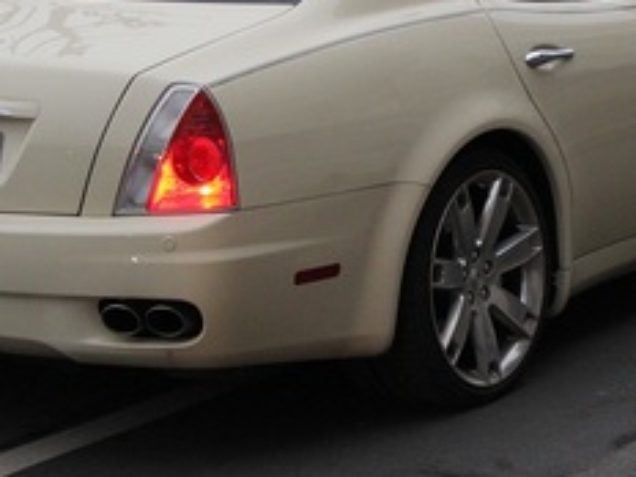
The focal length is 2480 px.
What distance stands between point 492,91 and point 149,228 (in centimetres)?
113

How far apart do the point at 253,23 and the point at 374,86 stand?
0.34 m

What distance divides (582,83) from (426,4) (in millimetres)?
550

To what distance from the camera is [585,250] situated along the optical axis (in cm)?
684

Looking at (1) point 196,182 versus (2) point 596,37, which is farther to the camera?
(2) point 596,37

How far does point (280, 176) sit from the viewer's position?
5874 millimetres

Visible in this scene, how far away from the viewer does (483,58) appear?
6471 millimetres

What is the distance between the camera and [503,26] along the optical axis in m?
6.61

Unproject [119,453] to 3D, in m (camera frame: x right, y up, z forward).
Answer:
(-0.50, -0.54, 6.33)

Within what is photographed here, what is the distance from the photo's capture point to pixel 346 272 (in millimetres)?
6006

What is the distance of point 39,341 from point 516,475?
118cm

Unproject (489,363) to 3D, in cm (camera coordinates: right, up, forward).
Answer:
(45, -33, 652)

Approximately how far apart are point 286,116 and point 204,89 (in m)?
0.22

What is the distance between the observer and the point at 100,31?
6203mm

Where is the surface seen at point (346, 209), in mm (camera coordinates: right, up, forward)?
(69, 69, 5999)

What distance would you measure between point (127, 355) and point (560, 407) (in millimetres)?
1275

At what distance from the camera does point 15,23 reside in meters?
6.39

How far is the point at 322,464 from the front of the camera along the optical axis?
20.2 feet

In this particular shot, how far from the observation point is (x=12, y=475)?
6204 millimetres
